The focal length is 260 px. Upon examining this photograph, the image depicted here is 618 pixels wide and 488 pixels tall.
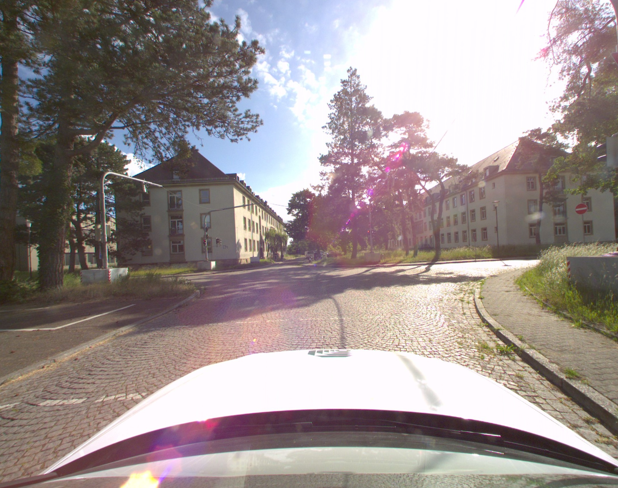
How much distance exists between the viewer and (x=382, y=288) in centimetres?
998

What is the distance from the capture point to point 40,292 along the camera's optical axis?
11.0 metres

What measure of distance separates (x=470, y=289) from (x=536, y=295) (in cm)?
293

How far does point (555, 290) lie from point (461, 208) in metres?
51.0

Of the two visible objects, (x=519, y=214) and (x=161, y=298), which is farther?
(x=519, y=214)

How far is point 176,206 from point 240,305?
39018mm

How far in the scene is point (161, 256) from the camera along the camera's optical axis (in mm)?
38566

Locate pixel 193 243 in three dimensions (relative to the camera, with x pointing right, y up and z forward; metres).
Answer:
(-16.37, 0.08, 38.51)

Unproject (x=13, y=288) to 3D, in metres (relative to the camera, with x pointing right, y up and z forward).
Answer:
(-11.23, -1.68, 10.78)

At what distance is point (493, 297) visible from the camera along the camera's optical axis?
6909mm

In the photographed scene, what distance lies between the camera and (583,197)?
37008 millimetres

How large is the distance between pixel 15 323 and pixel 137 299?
3065 mm

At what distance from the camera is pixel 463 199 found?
49.2 meters

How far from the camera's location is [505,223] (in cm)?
3793

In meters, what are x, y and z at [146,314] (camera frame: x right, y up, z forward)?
(-4.48, -1.93, 7.55)

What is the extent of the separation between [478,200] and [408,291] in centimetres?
4458

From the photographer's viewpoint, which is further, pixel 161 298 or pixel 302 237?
pixel 302 237

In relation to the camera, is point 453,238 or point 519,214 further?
point 453,238

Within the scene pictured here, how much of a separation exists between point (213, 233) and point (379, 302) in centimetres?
3486

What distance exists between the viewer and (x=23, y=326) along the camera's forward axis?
6.67 m

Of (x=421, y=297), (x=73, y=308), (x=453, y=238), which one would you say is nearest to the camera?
(x=421, y=297)

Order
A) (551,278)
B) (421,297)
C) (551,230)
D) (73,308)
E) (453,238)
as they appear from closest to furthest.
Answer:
(551,278) → (421,297) → (73,308) → (551,230) → (453,238)

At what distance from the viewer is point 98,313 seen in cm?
790
